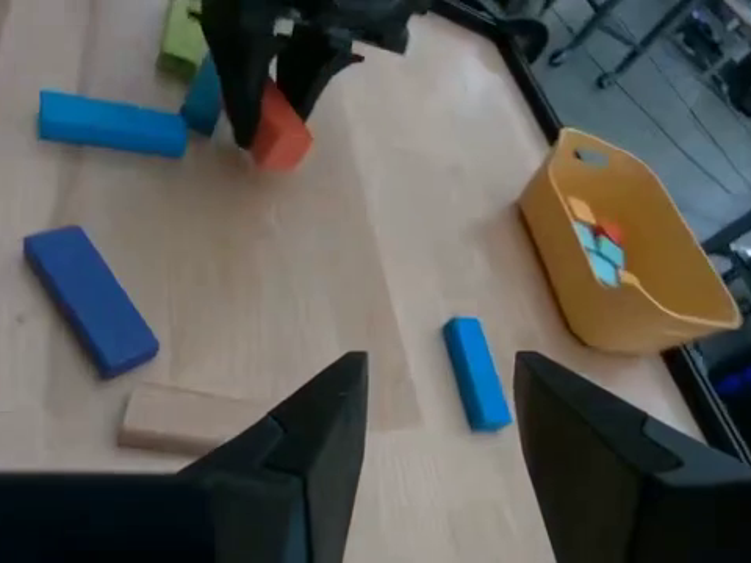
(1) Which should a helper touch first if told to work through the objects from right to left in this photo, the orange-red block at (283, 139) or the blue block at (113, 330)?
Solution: The orange-red block
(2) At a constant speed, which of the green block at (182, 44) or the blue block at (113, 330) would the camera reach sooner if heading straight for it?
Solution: The blue block
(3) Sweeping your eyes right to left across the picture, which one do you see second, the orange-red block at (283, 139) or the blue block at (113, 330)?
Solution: The blue block
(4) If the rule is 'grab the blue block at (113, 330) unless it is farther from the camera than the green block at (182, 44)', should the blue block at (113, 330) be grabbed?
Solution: Yes
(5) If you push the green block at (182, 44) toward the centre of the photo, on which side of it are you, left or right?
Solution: Left
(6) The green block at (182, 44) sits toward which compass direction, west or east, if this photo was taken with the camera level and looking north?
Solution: West
